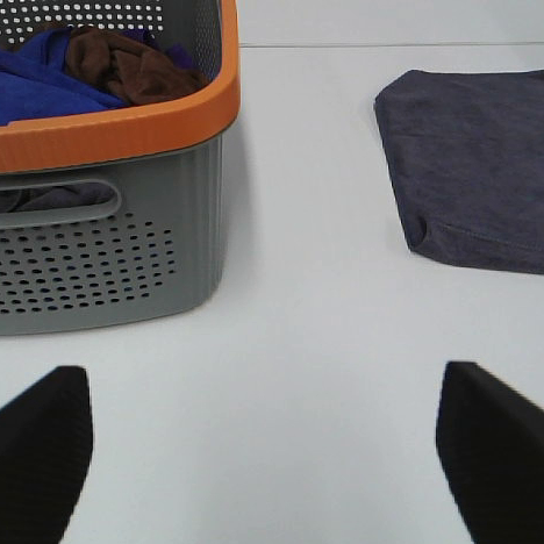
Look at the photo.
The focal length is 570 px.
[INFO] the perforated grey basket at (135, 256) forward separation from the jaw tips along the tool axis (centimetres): 24
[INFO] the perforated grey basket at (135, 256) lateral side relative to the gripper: left
